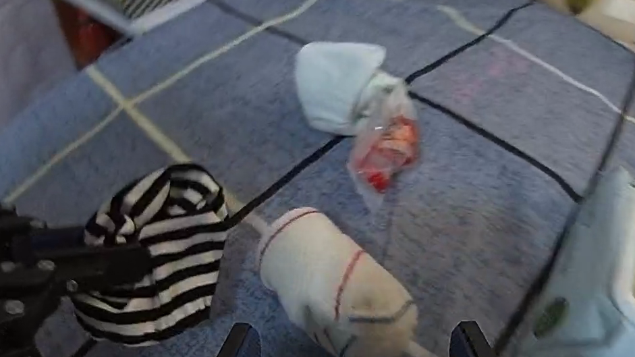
To fit around the white cloth located at [328, 284], the fingers should spread 4.4 centimeters.
Taking its longest dimension, the white cloth located at [328, 284] measures about 8.3 centimeters.
